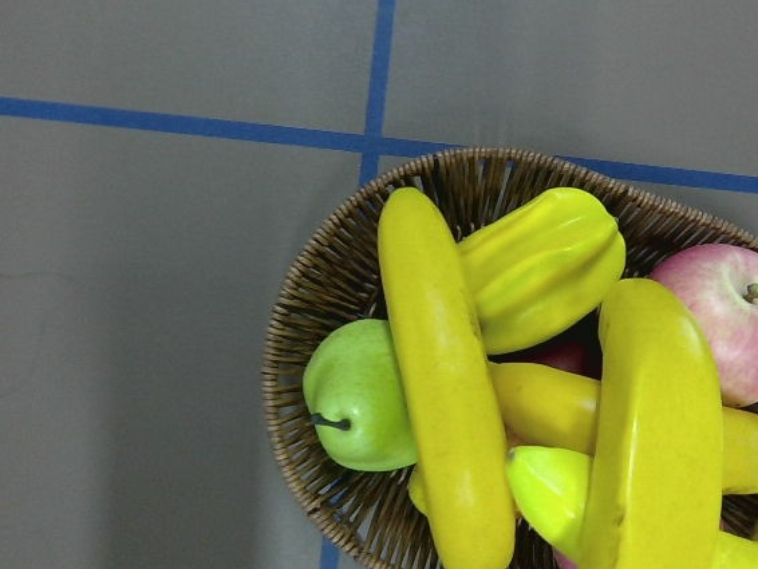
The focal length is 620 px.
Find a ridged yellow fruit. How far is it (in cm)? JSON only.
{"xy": [543, 265], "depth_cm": 28.1}
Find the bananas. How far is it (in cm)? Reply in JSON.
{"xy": [441, 400], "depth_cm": 24.9}
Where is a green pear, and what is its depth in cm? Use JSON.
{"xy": [356, 395], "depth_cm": 26.0}
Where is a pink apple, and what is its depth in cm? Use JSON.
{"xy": [734, 319], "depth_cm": 28.1}
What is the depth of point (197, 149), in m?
0.346
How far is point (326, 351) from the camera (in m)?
0.293
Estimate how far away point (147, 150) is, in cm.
34.4
